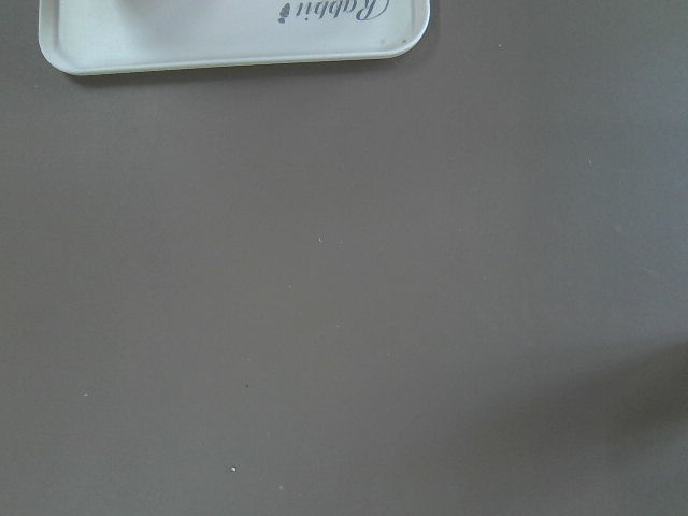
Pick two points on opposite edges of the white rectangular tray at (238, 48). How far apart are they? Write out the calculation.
True span ≈ 30.4 cm
Edge pixels: (39, 38), (420, 38)
Span in the image = 420 − 39 = 381 px
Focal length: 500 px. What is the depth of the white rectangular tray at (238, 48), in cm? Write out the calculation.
Distance = focal length × true span ÷ span in the image = 500 × 30.4 ÷ 381 = 39.9 cm
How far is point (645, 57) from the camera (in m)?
0.38
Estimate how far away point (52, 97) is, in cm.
40.1
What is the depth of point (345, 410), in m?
0.37
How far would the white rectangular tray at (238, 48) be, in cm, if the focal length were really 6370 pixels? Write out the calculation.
Distance = focal length × true span ÷ span in the image = 6370 × 30.4 ÷ 381 = 508.3 cm
